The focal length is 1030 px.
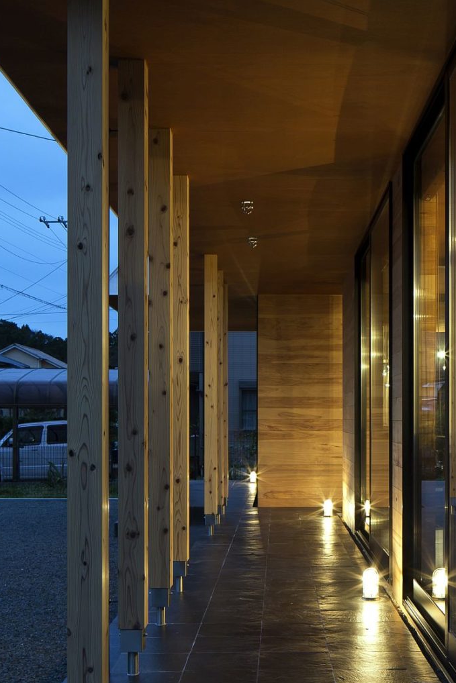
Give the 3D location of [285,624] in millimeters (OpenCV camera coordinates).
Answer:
(306, 1527, 5585)

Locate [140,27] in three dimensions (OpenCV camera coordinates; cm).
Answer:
(-35, -126, 407)

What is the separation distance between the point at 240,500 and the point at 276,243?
18.1ft

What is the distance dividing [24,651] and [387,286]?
357 cm

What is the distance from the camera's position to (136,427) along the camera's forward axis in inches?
173

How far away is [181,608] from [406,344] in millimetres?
2043

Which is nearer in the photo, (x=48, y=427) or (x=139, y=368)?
(x=139, y=368)

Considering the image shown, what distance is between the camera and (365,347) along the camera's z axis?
9.67 meters

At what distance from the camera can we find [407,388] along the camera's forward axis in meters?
6.00

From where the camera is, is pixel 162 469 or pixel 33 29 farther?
pixel 162 469

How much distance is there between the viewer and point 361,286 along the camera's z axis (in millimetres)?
9788

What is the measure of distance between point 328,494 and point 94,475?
9.53 m

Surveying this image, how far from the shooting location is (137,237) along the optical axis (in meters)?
4.39

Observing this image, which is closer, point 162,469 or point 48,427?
point 162,469

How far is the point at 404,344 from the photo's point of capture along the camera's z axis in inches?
239

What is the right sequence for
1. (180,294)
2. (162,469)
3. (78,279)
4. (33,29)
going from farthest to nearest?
(180,294) > (162,469) > (33,29) > (78,279)

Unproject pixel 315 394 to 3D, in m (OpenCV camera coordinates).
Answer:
(1.08, 0.65, 12.77)

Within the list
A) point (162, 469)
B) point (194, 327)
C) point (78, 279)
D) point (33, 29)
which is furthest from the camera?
point (194, 327)

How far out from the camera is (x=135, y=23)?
4030 millimetres

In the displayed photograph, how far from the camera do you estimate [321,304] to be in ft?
41.7

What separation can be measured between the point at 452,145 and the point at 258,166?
2021 mm

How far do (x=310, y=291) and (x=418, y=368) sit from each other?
6739 mm

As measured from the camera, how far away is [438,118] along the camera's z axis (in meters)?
5.02
